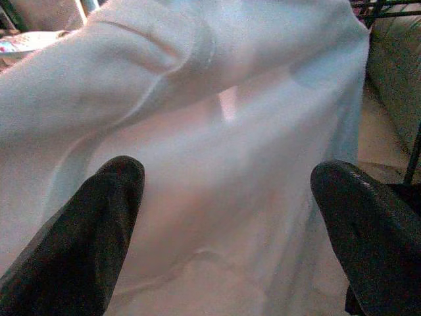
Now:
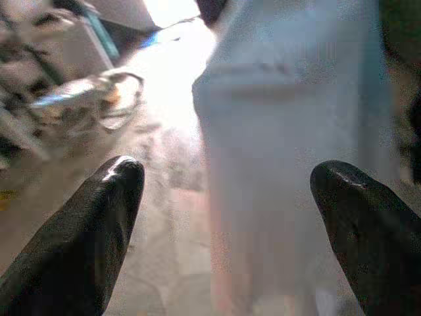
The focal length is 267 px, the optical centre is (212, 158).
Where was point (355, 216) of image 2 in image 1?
on the gripper
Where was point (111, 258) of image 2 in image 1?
on the gripper
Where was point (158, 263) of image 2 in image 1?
hidden
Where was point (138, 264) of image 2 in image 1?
hidden
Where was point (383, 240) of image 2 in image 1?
on the gripper
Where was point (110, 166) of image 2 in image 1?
on the gripper
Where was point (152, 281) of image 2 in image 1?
hidden
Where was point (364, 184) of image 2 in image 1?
on the gripper
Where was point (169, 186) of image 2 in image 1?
hidden
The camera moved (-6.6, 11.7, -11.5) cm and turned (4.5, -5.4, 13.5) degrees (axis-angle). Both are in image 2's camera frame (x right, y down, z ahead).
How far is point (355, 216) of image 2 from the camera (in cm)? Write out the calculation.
In image 1: it moves with the camera, so can't triangulate
Depth by eye ≈ 7.4 cm
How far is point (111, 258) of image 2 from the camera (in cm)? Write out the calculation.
In image 1: it moves with the camera, so can't triangulate
Depth by eye ≈ 7.2 cm
